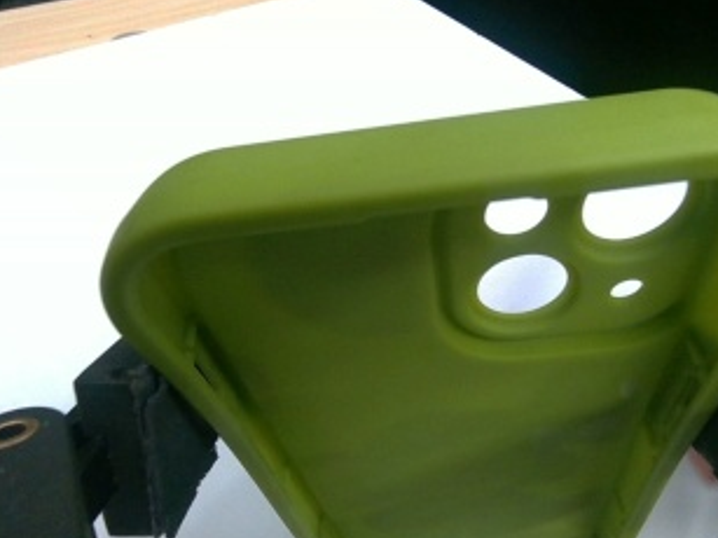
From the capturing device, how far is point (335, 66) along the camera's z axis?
37.8cm

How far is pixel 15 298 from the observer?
21.9 cm

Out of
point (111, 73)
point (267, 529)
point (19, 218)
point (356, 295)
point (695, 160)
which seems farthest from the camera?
point (111, 73)

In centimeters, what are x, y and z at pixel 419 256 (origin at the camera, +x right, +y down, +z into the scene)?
(0.8, -0.2, 6.4)

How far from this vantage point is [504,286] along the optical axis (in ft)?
0.899

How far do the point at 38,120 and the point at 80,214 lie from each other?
0.248 ft

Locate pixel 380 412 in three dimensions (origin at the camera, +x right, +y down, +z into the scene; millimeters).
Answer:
(4, 24, 85)

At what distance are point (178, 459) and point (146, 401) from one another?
0.041 feet

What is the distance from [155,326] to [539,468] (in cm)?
7.6

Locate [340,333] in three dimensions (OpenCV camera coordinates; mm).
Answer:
(-2, 9, 73)

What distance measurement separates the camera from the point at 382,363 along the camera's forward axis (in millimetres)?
77

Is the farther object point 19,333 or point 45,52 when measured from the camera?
point 45,52

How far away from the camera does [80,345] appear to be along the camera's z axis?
0.692 ft

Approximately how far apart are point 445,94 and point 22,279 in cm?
29.6

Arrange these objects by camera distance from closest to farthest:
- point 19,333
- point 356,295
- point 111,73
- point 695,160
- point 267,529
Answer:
1. point 695,160
2. point 356,295
3. point 267,529
4. point 19,333
5. point 111,73

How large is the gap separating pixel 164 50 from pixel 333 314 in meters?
0.342

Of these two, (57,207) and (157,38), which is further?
(157,38)

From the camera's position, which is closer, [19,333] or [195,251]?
[195,251]

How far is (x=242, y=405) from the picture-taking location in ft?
0.260

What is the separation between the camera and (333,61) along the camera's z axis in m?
0.383

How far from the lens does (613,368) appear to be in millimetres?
78

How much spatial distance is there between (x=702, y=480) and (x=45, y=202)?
0.336 m

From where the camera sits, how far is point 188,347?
0.068 m
